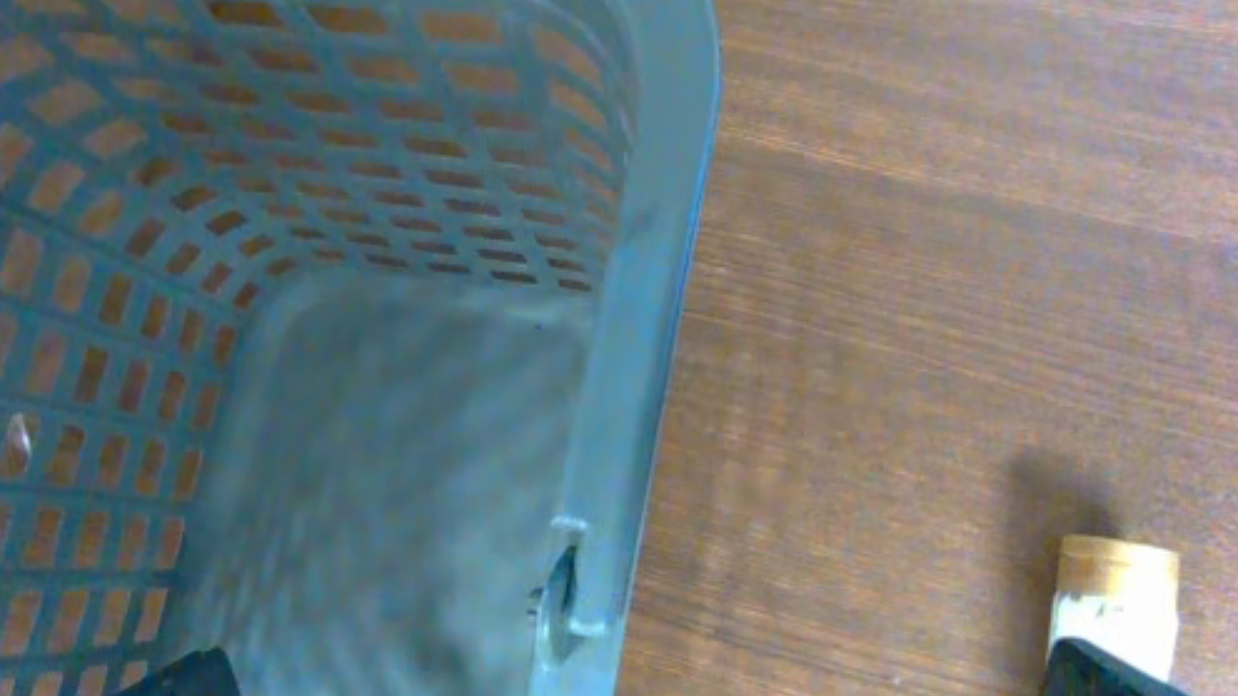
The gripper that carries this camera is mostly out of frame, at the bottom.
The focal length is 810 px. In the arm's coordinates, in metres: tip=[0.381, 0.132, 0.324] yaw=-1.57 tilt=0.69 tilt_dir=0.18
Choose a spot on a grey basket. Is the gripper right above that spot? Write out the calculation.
Grey basket: at (622, 452)
Where the gripper would land: (737, 611)
Error right in the image ≈ -0.010 m
Error up in the image ≈ 0.035 m
Image right, in the arm's axes = (cos(yaw), sin(yaw)) = (cos(-1.57), sin(-1.57)) = (0.001, -1.000)
Image up, in the arm's axes = (-sin(yaw), cos(yaw)) = (1.000, 0.001)
Move = error right × image right + error up × image up = -0.010 × (0.001, -1.000) + 0.035 × (1.000, 0.001) = (0.035, 0.010) m
New position = tip + move = (0.381, 0.132) + (0.035, 0.010) = (0.416, 0.142) m
Distance to move = √(0.035² + 0.010²) = 0.036 m
Lined up (within 0.02 m)? 0.036 ≥ 0.02, so no
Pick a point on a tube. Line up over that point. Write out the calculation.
Tube: at (1116, 587)
Where the gripper would land: (737, 611)
Error right in the image ≈ 0.171 m
Error up in the image ≈ 0.013 m
Image right, in the arm's axes = (cos(yaw), sin(yaw)) = (cos(-1.57), sin(-1.57)) = (0.001, -1.000)
Image up, in the arm's axes = (-sin(yaw), cos(yaw)) = (1.000, 0.001)
Move = error right × image right + error up × image up = 0.171 × (0.001, -1.000) + 0.013 × (1.000, 0.001) = (0.013, -0.171) m
New position = tip + move = (0.381, 0.132) + (0.013, -0.171) = (0.394, -0.039) m
Distance to move = √(0.013² + (-0.171)²) = 0.171 m
Lined up before the move (within 0.02 m)? 0.171 ≥ 0.02, so no
